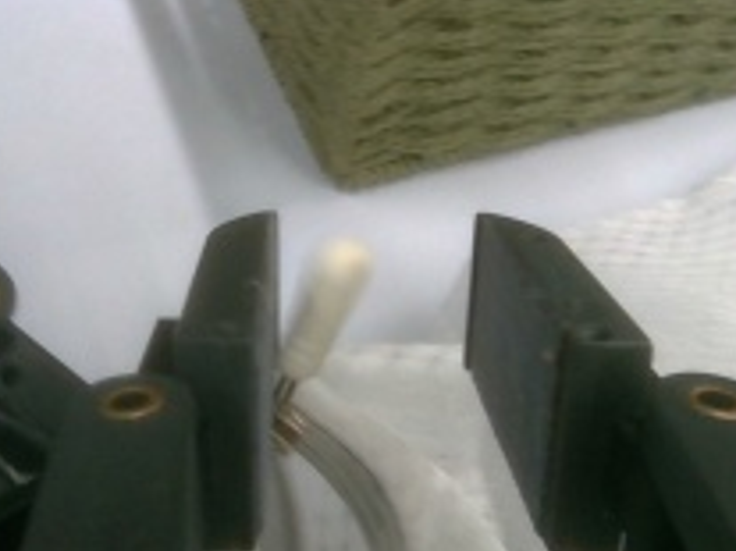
Of the spot at (x=624, y=456) and the spot at (x=112, y=286), the one farther from the camera is the spot at (x=112, y=286).
Between the spot at (x=12, y=396) and the spot at (x=151, y=271), the one that comes first in depth is the spot at (x=12, y=396).
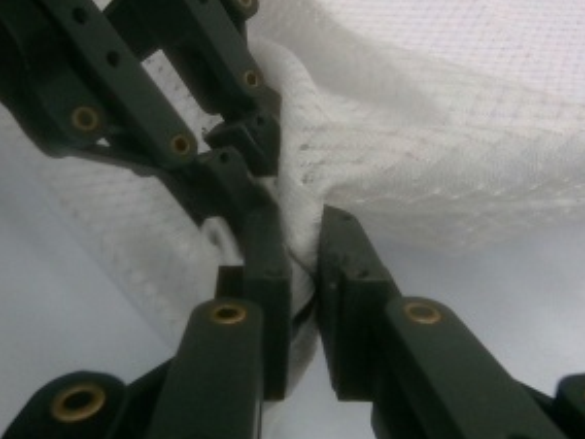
Of the spot at (x=345, y=310) and the spot at (x=165, y=151), the one farther from the camera is the spot at (x=165, y=151).
Between the spot at (x=242, y=174) and the spot at (x=285, y=326), the one that comes first in depth is the spot at (x=285, y=326).
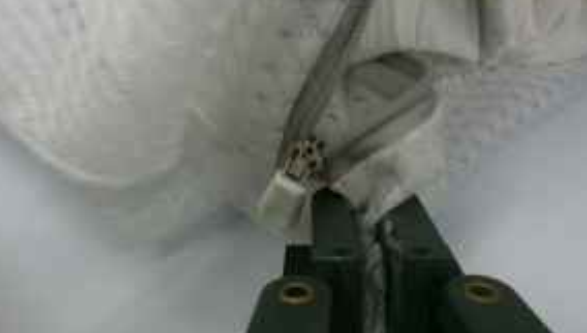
Of the spot at (x=453, y=228) and the spot at (x=482, y=305), the one farther from the camera is the spot at (x=453, y=228).
Between the spot at (x=368, y=305) and the spot at (x=29, y=187), the one that comes first in depth is the spot at (x=368, y=305).
